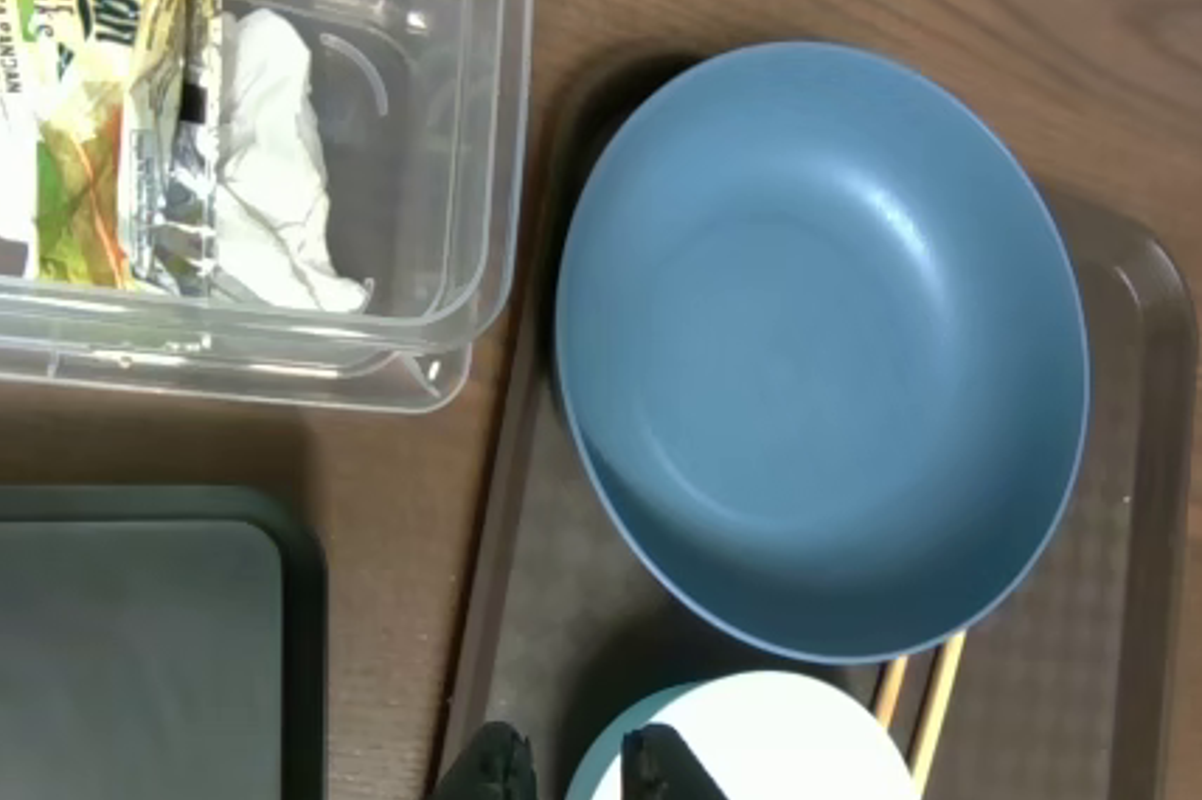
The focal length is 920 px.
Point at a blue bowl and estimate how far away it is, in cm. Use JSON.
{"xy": [821, 321], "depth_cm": 34.5}
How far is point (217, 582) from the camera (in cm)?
27.1
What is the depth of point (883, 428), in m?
0.35
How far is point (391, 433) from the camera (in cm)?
29.3
